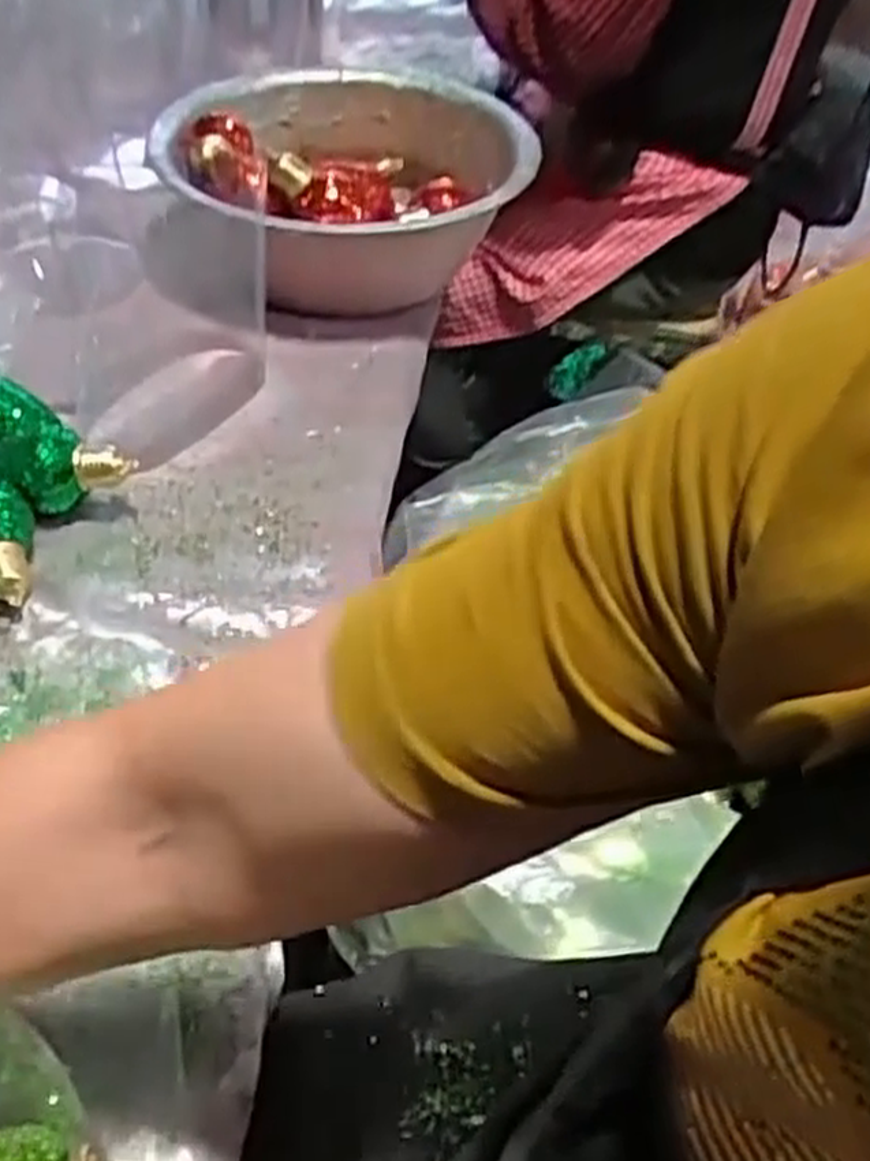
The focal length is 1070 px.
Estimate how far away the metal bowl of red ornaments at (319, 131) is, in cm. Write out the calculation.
Endpoints: (147, 161), (540, 161)
True size ≈ 30.9 cm
Apparent size = 540 − 147 = 393 px
Depth = focal length × true size / apparent size = 1070 × 30.9 / 393 = 84.1 cm
